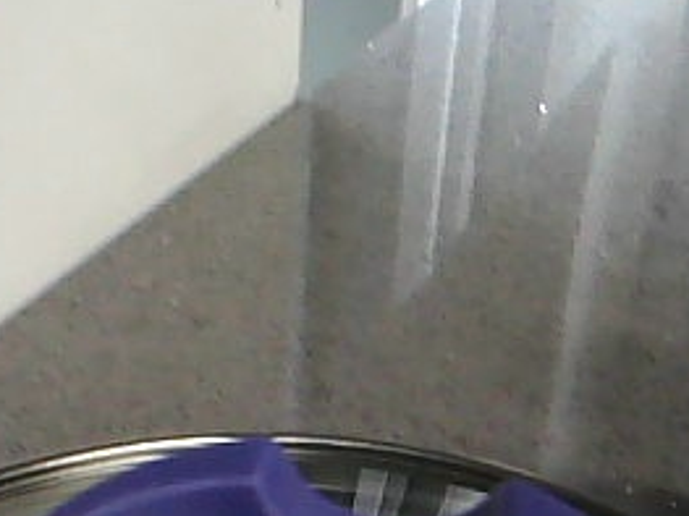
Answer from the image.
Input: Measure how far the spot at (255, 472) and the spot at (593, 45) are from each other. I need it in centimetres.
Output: 83.3 cm
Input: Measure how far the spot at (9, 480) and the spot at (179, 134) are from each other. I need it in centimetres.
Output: 45.9 cm
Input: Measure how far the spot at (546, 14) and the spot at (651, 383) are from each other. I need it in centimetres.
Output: 48.2 cm
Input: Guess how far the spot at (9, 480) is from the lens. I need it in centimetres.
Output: About 20.7 cm from the camera.
